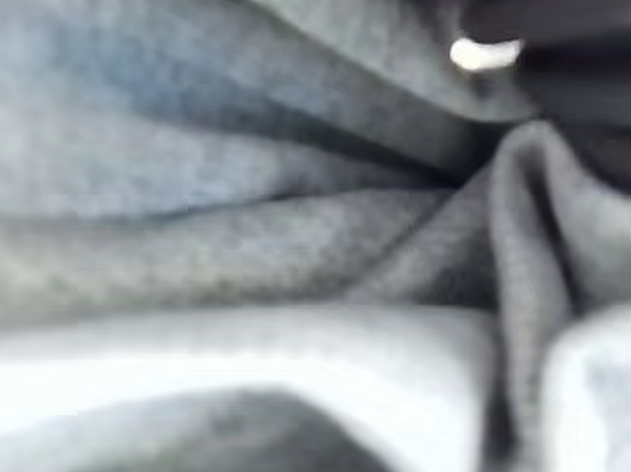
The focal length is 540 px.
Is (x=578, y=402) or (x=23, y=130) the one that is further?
(x=23, y=130)

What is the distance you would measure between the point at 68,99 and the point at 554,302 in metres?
0.067

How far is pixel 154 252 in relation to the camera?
0.076 metres

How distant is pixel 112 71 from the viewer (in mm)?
79

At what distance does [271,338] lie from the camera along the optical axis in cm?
5.9

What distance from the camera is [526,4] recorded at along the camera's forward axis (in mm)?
51

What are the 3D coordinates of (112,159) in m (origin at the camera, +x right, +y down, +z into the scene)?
(-0.026, -0.009, 0.079)

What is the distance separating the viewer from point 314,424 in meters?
0.065

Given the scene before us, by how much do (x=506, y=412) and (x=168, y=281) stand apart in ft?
0.152

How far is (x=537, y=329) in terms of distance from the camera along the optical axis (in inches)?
2.47

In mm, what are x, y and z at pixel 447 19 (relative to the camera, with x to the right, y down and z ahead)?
(15, -23, 61)

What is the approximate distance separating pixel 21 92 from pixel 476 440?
7.0cm

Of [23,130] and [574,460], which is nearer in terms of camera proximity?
[574,460]

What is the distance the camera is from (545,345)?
0.202 feet

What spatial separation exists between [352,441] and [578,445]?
0.088 feet

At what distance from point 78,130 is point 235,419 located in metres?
0.042

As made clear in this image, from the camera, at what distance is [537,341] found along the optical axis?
6.2 centimetres

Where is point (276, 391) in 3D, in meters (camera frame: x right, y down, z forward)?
(-0.004, 0.018, 0.061)

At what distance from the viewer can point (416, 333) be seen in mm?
62

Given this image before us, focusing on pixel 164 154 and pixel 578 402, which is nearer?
pixel 578 402
